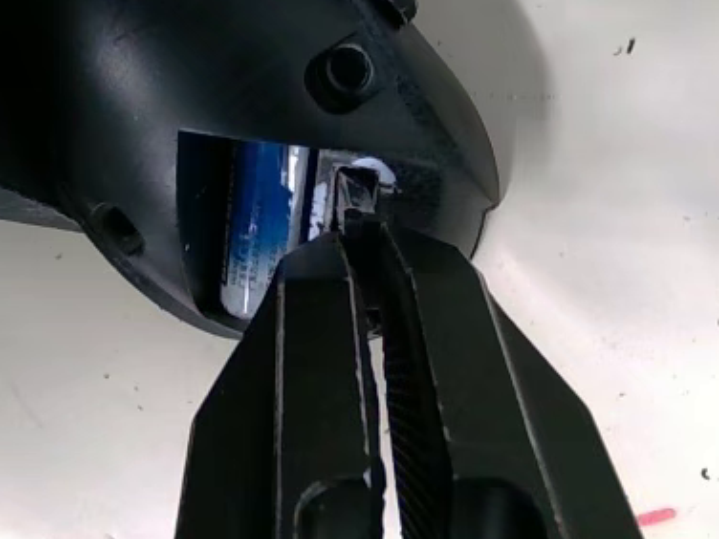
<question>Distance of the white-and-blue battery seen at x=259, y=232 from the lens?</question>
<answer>~4.4 inches</answer>
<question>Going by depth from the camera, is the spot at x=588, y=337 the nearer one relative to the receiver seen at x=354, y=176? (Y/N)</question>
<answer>N</answer>
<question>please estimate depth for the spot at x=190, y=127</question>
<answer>~3.8 inches</answer>
